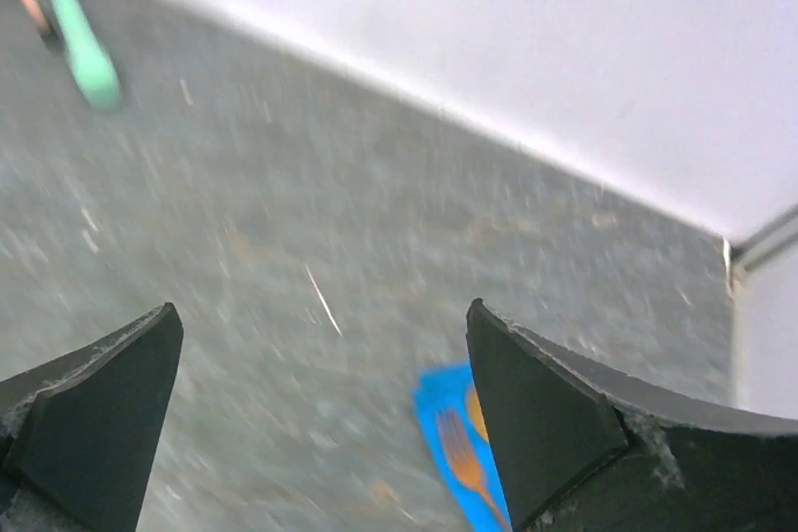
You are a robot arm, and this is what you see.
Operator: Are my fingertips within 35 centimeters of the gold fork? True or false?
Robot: true
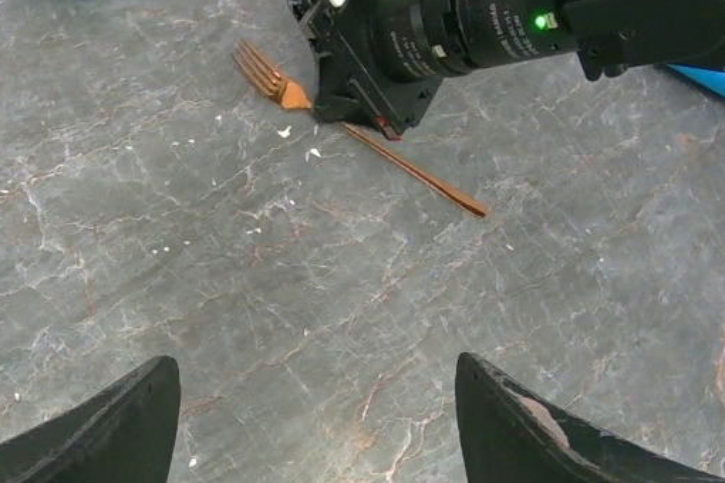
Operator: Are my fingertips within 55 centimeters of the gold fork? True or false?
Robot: true
